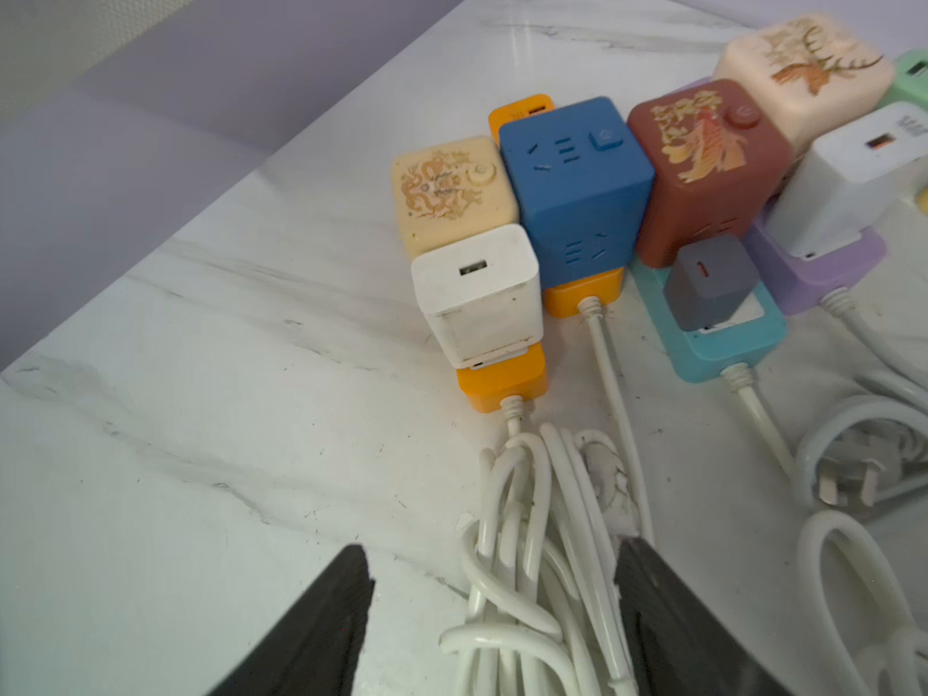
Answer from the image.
1. How big is the sideways gap from the hand to the cream cube, and which way?
0.020 meters left
2. What is the depth gap between the gripper fingertips and the white charger, along the approach direction only?
Options: 0.160 meters | 0.088 meters
0.088 meters
3. How far the fingers are from the orange strip?
Options: 0.117 meters | 0.209 meters | 0.371 meters
0.117 meters
